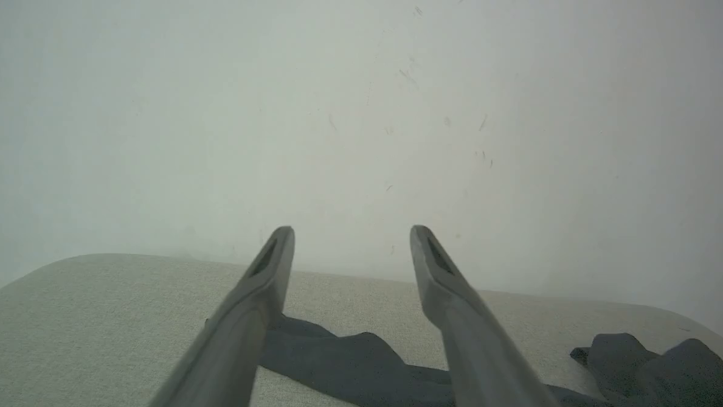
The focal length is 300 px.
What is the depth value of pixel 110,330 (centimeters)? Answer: About 30.3 cm from the camera.
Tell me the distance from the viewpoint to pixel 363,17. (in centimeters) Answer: Looks like 44.4 cm.
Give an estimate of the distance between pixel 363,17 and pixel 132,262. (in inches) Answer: About 20.0 in, straight-line.
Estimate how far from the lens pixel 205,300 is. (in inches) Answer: It's roughly 14.4 in from the lens.
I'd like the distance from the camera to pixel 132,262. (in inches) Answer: Its depth is about 17.3 in.
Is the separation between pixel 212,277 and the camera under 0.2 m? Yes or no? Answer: No
